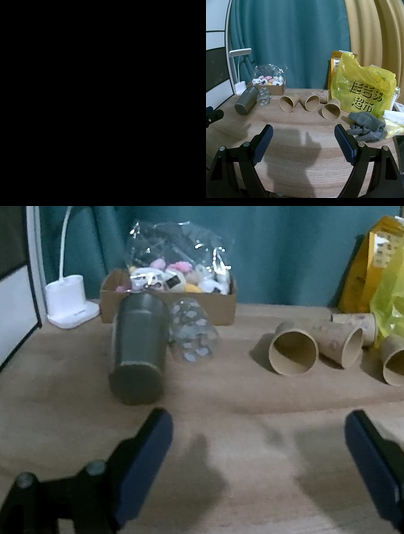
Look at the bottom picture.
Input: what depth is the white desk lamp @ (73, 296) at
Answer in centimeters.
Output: Looks like 49.0 cm.
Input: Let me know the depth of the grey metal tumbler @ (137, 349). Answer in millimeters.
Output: About 307 mm from the camera.
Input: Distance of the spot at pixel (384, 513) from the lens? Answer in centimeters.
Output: Somewhere near 6.3 cm.
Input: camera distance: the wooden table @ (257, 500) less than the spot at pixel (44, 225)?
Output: Yes
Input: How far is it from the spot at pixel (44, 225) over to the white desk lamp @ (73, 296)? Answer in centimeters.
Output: It's about 19.9 cm.
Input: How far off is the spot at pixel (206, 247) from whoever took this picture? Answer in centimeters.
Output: Roughly 48.8 cm from the viewpoint.
